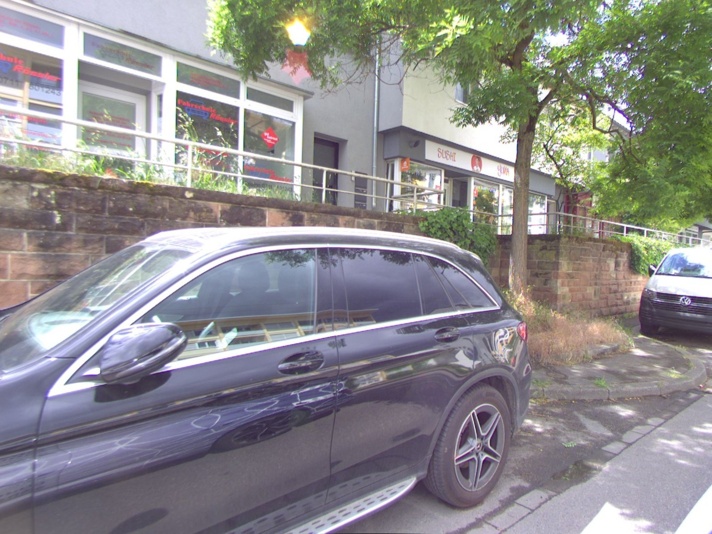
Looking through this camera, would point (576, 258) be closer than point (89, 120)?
No

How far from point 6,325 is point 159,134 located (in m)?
2.53

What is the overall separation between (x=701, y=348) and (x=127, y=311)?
924 centimetres

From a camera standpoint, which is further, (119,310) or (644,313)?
(644,313)

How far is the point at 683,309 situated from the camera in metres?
8.42

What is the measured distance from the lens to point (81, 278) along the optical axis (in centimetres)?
273

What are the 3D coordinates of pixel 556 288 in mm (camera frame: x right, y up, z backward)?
(4100, -418, -8870)

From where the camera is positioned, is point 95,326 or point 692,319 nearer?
point 95,326

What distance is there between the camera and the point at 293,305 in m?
3.75

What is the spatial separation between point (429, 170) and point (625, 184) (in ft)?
27.3

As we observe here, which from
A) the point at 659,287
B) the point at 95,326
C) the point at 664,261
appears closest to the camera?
the point at 95,326

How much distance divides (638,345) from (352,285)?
272 inches

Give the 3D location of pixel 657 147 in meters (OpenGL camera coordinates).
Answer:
(3.49, 1.33, -4.93)

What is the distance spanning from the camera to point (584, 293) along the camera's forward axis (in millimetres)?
9360

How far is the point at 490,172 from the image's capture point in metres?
13.7

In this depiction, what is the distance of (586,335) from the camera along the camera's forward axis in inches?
244

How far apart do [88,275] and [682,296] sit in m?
9.93

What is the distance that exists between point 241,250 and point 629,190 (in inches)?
193

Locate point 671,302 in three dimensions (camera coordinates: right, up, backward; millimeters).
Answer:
(6362, -685, -8641)

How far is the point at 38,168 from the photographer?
3.45 m

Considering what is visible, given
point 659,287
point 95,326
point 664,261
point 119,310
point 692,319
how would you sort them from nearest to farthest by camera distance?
point 119,310 < point 95,326 < point 692,319 < point 659,287 < point 664,261

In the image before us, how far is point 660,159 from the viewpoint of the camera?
15.5ft

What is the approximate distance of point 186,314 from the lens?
3211 millimetres
